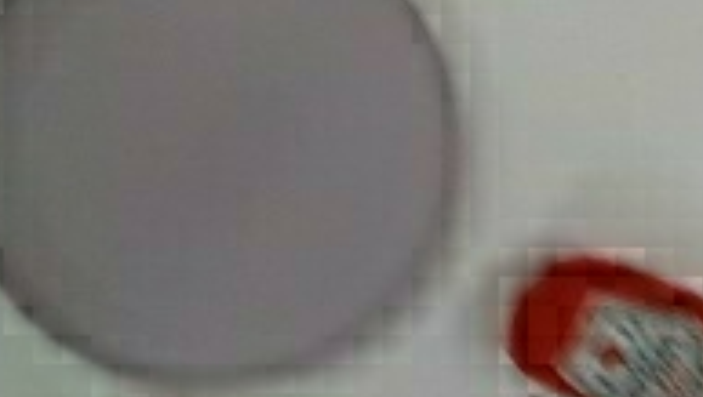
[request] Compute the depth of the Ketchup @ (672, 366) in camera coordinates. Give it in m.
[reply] 0.514 metres
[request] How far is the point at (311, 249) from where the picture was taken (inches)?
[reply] 21.9 inches
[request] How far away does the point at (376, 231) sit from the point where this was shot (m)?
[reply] 0.554 metres
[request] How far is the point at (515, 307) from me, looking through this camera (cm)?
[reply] 55.0 centimetres
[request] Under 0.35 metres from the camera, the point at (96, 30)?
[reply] No
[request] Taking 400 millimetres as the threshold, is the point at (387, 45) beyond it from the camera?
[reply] Yes
